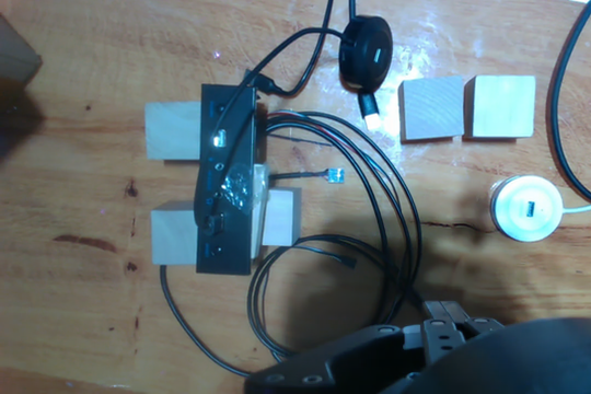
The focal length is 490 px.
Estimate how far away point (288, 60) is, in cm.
45.7
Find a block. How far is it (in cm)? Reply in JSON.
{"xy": [431, 96], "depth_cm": 40.6}
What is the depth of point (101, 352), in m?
0.488
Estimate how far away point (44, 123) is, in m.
0.468
